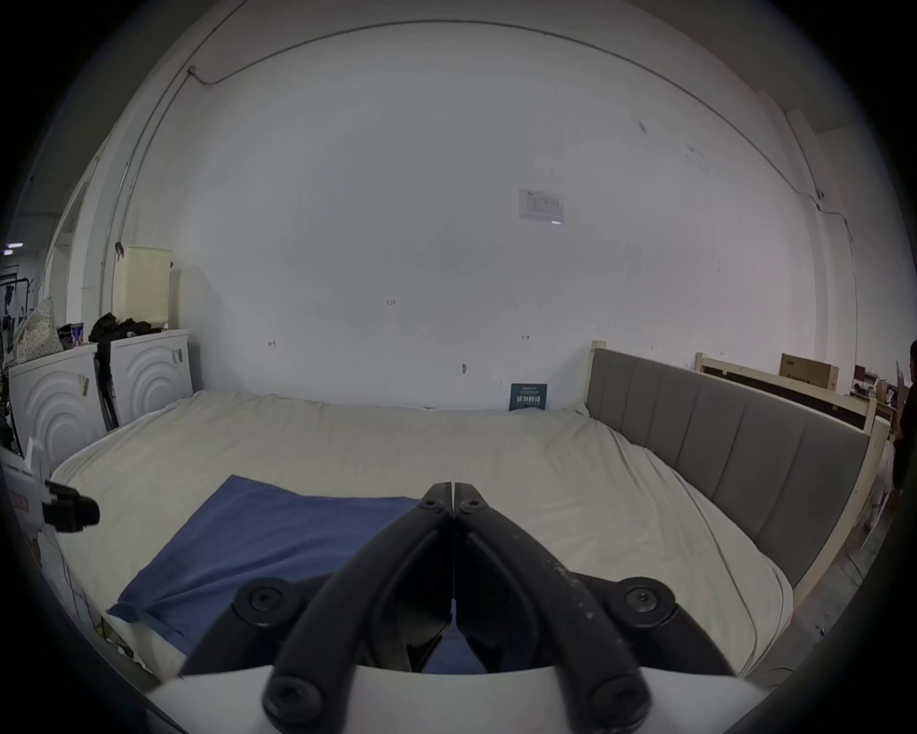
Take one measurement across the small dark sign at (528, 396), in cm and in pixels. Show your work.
Physical size ≈ 17.7 cm
Edges: (510, 396), (546, 397)
Size in the image = √((546 - 510)² + (397 - 396)²) = 36 px
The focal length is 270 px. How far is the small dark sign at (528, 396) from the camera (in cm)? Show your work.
Depth = focal length × physical size / size in the image = 270 × 17.7 / 36 = 132.8 cm
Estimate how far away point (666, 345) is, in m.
1.245
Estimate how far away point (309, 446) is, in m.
0.721
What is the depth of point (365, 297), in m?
1.156
